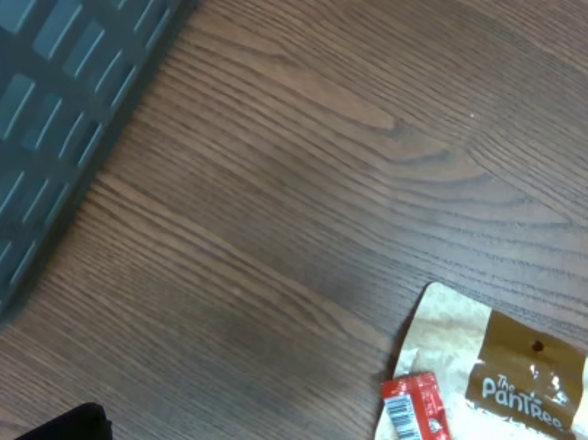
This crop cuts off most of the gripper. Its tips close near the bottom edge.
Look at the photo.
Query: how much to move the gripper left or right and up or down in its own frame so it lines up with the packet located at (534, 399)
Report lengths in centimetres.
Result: 11 cm right and 13 cm down
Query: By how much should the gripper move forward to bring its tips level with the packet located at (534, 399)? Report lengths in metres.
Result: ~0.15 m
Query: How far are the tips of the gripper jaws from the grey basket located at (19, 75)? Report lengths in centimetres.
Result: ~18 cm
